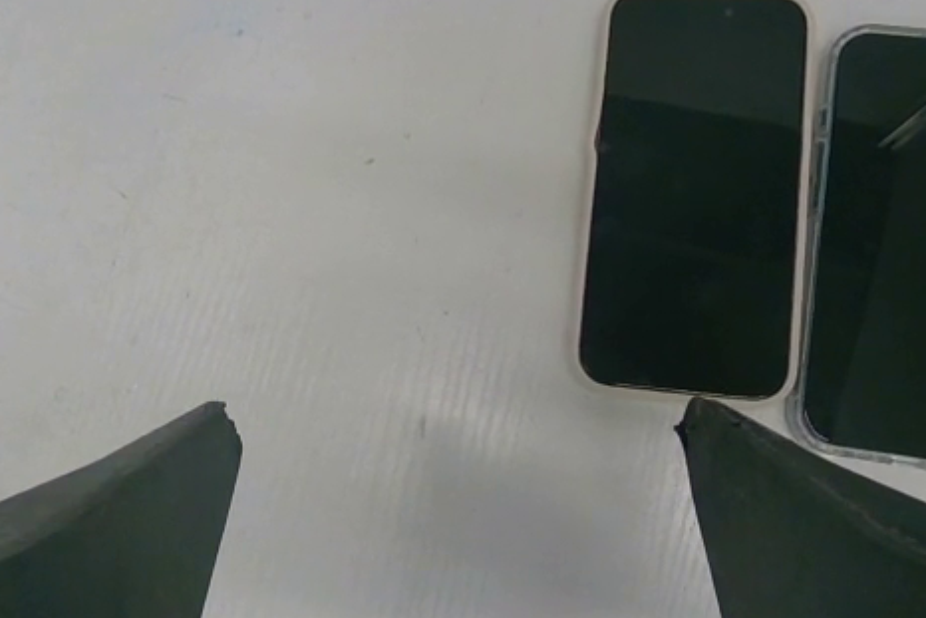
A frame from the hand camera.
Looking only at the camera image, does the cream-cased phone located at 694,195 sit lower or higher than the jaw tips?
higher
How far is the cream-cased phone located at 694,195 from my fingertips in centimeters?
~15.9 cm
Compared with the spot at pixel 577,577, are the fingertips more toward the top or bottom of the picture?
top
